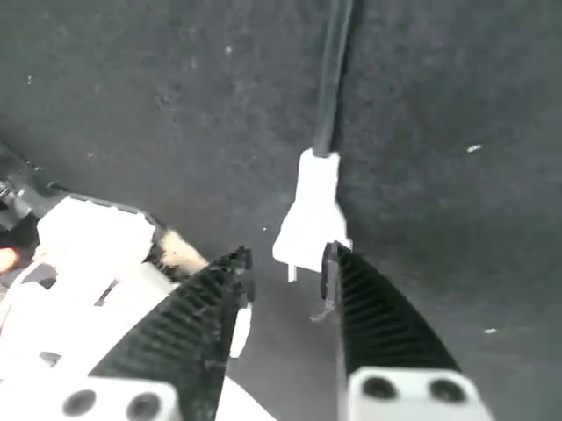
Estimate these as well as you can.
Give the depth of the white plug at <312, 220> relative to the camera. Around 12.6 cm
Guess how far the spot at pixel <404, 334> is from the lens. Around 9.2 cm
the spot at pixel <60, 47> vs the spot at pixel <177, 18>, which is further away The spot at pixel <60, 47>
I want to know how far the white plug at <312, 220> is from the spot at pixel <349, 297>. Around 3.1 cm
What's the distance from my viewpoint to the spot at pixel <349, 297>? Around 10.4 cm
